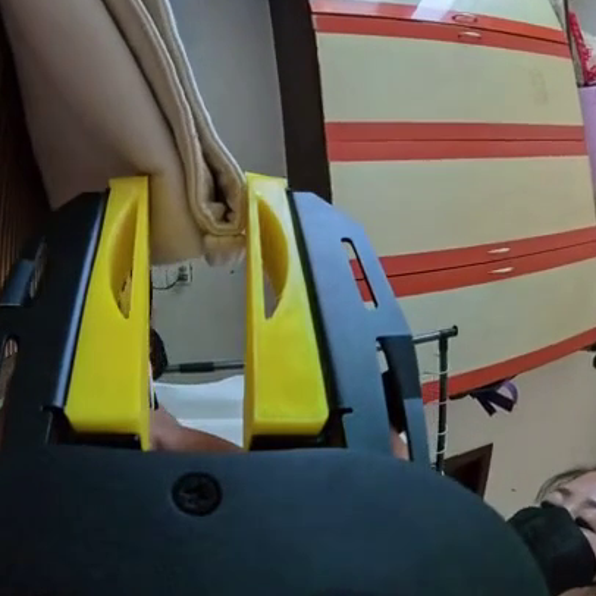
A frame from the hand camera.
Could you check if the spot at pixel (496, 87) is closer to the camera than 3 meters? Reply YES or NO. YES
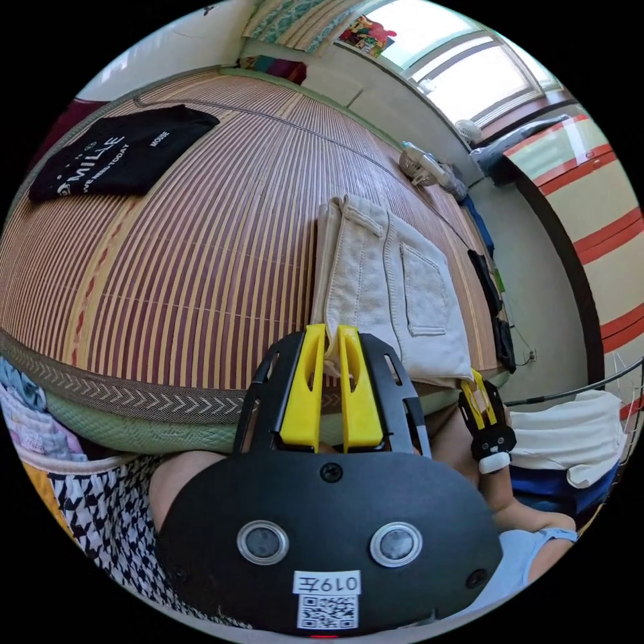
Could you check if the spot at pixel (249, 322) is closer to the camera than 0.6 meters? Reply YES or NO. YES
